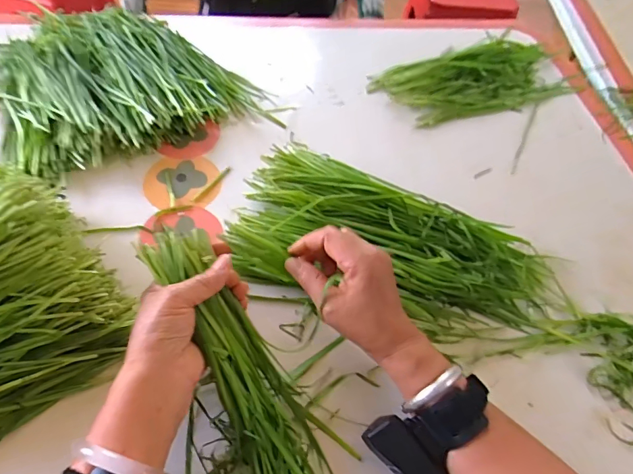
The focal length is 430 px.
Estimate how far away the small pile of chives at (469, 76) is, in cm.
64.2
